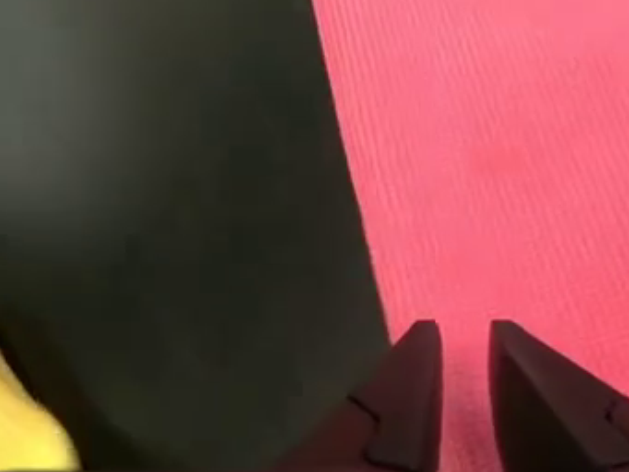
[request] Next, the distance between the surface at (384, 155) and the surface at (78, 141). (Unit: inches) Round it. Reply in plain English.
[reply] distance from the surface at (384, 155) to the surface at (78, 141) is roughly 5 in
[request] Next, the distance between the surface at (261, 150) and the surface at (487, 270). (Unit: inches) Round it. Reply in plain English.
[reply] distance from the surface at (261, 150) to the surface at (487, 270) is roughly 3 in
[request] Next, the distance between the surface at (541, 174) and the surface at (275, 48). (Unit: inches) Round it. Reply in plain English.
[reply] distance from the surface at (541, 174) to the surface at (275, 48) is roughly 4 in
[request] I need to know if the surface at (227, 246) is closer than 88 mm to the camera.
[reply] Nope
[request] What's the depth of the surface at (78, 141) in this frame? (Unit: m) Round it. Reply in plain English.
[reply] From the viewpoint of this photo, the surface at (78, 141) is 0.22 m away.
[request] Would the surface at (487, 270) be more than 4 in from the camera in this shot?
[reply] Yep
